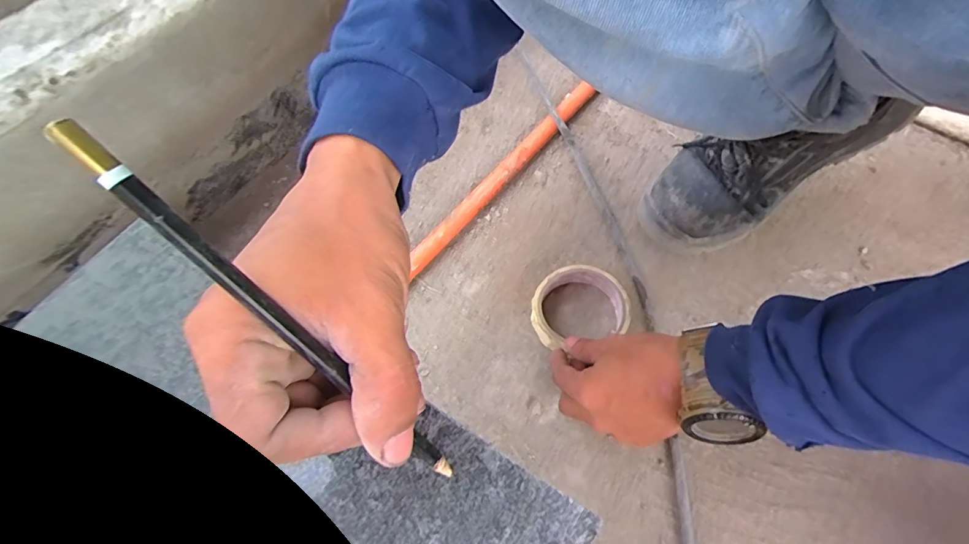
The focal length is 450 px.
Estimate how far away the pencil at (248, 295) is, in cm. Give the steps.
Edges: (52, 121), (449, 476)
True size across the line of sight ~ 17.5 cm
Size in the image = sqrt((449 - 52)**2 + (476 - 121)**2) = 533 px
Distance = focal length * true size / size in the image = 450 * 17.5 / 533 = 14.8 cm
